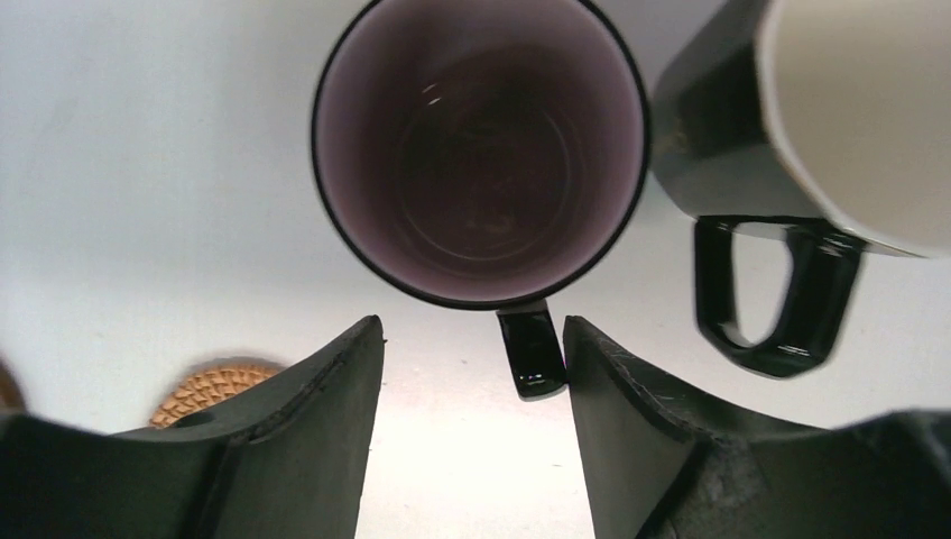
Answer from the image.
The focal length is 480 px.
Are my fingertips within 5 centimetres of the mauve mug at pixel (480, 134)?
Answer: no
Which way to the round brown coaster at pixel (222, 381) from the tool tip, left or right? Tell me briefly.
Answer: Left, as far as I can tell.
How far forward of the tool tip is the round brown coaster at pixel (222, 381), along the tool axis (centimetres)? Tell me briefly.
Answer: Roughly 1.7 centimetres.
